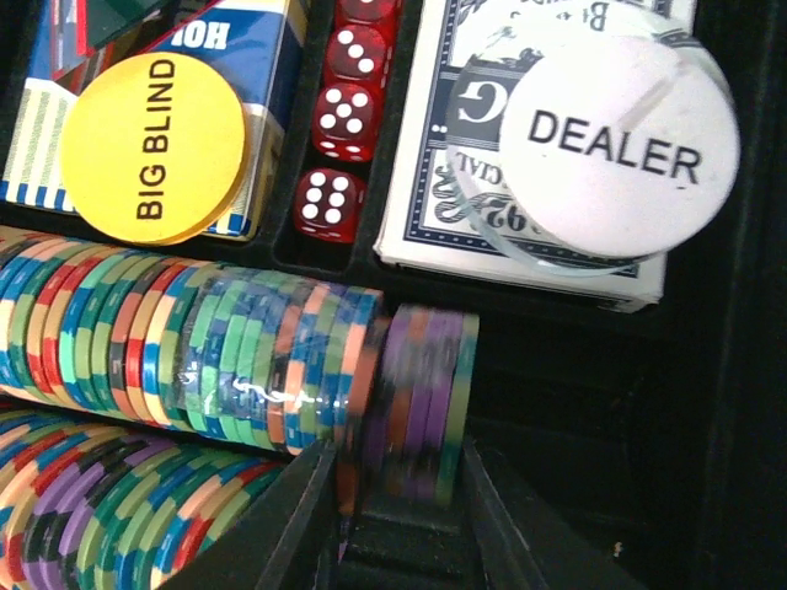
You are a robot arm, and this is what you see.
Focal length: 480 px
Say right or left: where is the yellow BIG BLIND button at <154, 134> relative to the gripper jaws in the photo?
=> Left.
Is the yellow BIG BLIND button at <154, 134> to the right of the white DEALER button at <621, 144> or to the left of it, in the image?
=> Left.
